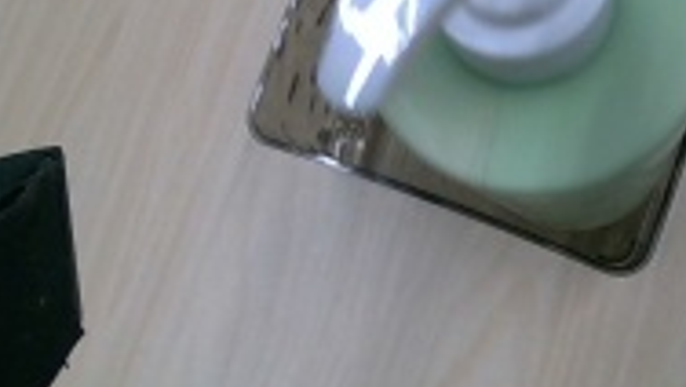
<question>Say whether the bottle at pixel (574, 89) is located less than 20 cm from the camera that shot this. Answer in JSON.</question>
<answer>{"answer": true}</answer>
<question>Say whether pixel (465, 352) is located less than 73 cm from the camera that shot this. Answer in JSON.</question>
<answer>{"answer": true}</answer>
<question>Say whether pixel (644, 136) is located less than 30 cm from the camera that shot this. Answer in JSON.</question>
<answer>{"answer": true}</answer>
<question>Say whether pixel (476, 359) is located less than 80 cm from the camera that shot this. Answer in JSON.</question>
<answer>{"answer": true}</answer>
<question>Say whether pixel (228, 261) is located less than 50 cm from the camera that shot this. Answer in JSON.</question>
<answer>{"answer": true}</answer>
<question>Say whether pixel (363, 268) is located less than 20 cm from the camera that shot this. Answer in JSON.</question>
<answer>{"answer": false}</answer>
